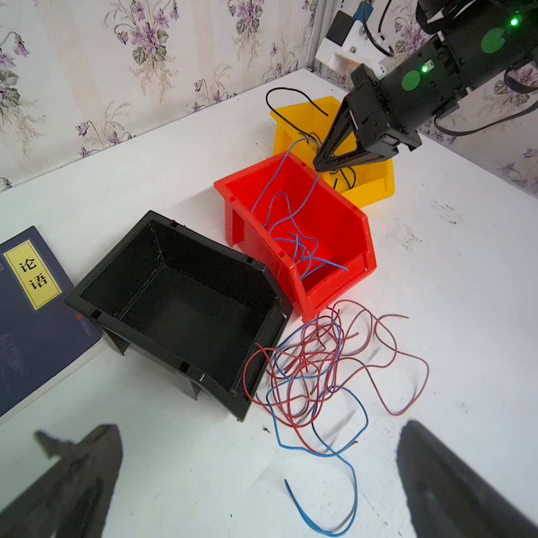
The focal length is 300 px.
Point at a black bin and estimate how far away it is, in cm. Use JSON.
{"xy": [180, 297], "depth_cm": 35.5}
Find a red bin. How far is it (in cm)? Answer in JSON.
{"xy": [329, 219], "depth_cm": 38.7}
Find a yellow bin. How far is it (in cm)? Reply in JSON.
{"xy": [371, 178], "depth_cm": 46.8}
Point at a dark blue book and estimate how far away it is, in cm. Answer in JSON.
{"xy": [10, 337], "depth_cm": 30.8}
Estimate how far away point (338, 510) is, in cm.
26.0
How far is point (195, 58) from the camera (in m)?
0.559
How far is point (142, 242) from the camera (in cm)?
32.0
